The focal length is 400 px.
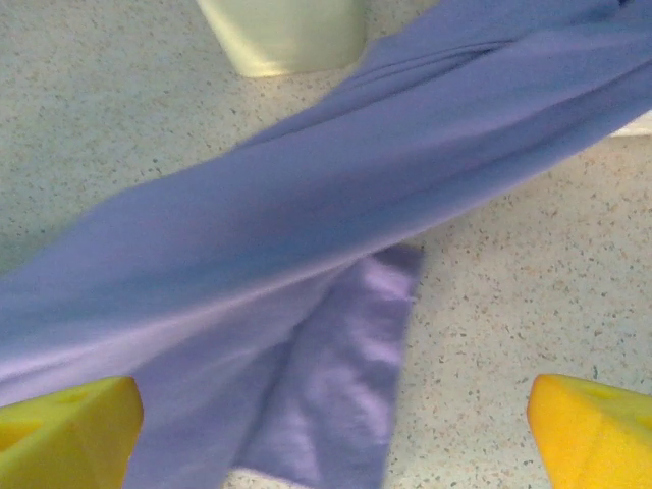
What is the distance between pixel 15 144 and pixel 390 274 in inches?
14.09

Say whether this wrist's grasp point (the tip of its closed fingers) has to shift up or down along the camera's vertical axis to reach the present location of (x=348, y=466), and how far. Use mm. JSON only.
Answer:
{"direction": "down", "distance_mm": 100}

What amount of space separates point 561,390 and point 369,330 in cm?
19.1

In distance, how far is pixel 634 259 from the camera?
10.20 inches

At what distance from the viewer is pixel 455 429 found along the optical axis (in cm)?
24.4

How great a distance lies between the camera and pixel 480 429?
242 millimetres

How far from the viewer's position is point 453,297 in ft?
0.879

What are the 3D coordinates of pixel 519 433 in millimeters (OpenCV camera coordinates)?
(116, 112, 238)

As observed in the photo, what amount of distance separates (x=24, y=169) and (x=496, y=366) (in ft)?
1.362

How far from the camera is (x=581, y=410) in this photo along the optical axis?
0.075 m

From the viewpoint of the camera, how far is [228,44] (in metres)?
0.313

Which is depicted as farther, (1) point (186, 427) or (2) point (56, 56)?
(2) point (56, 56)

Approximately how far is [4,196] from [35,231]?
52mm

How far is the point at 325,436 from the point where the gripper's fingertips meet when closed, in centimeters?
18.1

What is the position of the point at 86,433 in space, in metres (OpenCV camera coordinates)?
(-0.046, 0.035, 0.075)

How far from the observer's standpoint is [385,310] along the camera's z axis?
0.890ft

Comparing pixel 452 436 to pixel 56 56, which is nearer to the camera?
pixel 452 436

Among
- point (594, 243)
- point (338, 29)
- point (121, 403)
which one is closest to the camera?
point (121, 403)

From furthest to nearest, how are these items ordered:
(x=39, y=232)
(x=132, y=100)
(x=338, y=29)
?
(x=132, y=100) → (x=39, y=232) → (x=338, y=29)

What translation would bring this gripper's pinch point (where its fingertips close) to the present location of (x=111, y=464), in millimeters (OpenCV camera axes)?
(-47, 11, -9)

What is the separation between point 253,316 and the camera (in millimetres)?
266

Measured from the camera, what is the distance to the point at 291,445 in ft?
0.833

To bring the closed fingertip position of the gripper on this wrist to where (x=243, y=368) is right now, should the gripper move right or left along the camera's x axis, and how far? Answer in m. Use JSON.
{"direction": "left", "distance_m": 0.057}

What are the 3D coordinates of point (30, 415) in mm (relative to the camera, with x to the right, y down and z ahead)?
(-55, 31, 73)

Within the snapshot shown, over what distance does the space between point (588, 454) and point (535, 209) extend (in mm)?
236

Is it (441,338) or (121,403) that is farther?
(441,338)

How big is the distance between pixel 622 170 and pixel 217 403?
1.056ft
